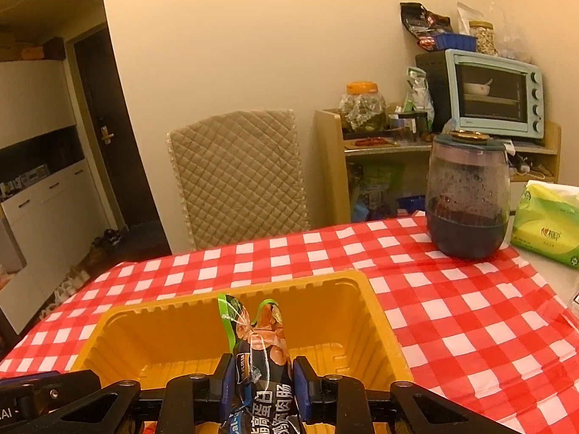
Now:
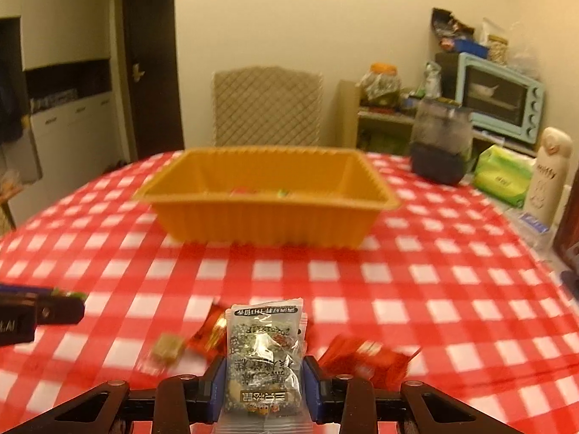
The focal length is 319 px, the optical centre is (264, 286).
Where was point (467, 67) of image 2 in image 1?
[457, 66]
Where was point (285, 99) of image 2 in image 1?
[255, 149]
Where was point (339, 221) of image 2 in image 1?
out of view
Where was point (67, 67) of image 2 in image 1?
[31, 143]
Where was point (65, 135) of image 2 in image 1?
[42, 215]
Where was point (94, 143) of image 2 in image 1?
[75, 217]
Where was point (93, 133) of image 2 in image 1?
[73, 207]
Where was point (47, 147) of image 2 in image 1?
[25, 232]
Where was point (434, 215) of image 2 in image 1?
[483, 351]
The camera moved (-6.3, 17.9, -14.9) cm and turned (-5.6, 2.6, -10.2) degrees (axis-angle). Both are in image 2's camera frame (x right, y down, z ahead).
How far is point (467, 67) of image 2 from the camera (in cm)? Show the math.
In image 1: (457, 66)
Lens distortion: too large to triangulate
Depth ≈ 81.0 cm
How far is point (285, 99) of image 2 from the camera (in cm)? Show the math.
In image 1: (255, 149)
Lens distortion: too large to triangulate
Depth ≈ 109.0 cm
